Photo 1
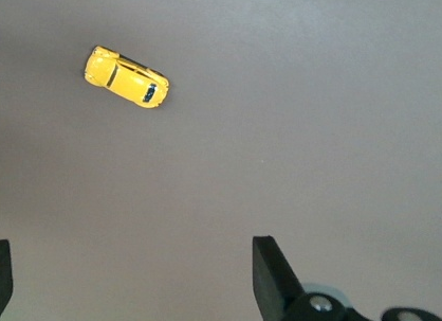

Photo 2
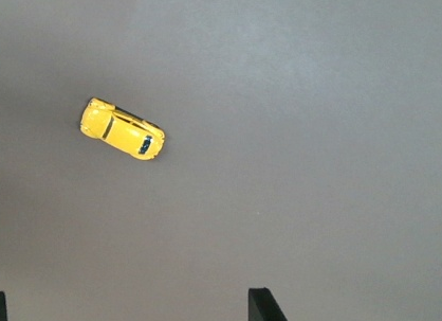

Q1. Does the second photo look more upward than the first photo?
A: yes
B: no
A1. A

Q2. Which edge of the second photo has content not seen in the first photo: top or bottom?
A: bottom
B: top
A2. B

